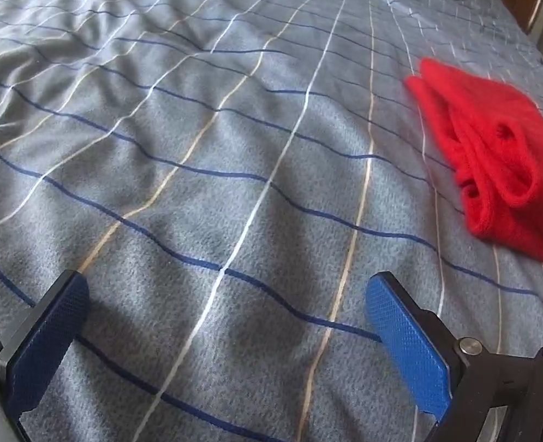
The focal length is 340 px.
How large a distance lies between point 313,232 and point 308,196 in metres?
0.022

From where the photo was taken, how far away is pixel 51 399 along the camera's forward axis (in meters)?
0.081

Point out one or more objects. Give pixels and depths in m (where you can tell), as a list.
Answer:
- grey checked bedspread (143, 99): 0.190 m
- small red knitted garment (519, 165)

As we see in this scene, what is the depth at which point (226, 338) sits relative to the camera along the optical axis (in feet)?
0.364

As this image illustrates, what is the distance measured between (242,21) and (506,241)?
295mm

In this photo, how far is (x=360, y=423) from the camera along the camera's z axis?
104 millimetres

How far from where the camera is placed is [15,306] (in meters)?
0.092

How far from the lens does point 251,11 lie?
318mm

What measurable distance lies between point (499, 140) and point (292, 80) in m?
0.158

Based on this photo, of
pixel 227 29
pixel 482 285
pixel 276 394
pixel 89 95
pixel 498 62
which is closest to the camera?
pixel 276 394

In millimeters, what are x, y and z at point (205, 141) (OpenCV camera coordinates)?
(-36, -43, 177)

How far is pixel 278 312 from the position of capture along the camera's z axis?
12.1 cm

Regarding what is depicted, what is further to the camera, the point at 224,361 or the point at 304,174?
the point at 304,174

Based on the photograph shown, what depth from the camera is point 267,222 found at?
0.145m

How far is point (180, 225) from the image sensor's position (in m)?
0.140

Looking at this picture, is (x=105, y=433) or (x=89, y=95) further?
(x=89, y=95)

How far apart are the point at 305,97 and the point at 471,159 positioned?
0.124 metres

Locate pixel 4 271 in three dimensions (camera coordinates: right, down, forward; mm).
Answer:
(-99, 23, 98)
